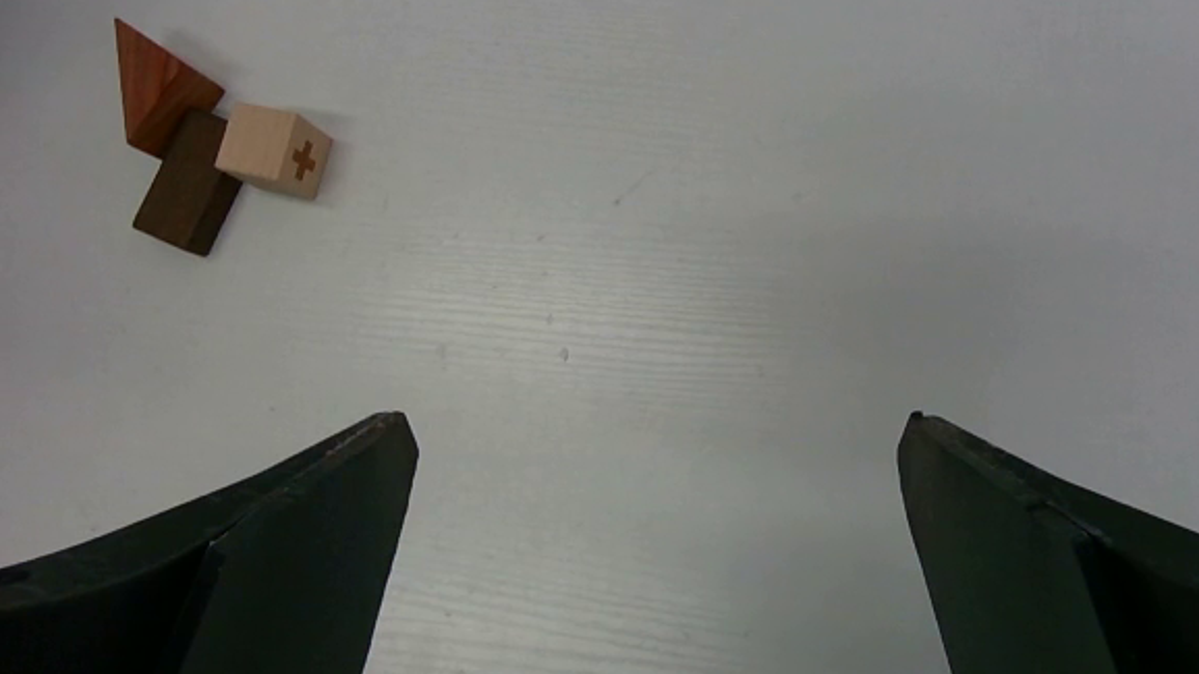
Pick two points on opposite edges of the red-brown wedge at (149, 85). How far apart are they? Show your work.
Physical size: about 3.5 cm
Endpoints: (125, 121), (172, 53)
Size in pixels = sqrt((172 - 125)^2 + (121 - 53)^2) = 83 px
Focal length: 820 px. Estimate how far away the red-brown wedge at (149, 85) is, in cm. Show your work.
Distance from the camera = focal length * physical size / size in pixels = 820 * 3.5 / 83 = 34.6 cm
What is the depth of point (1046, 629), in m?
0.093
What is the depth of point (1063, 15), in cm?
33.8
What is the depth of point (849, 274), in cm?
33.1
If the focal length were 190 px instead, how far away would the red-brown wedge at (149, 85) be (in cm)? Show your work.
Distance from the camera = focal length * physical size / size in pixels = 190 * 3.5 / 83 = 8.0 cm
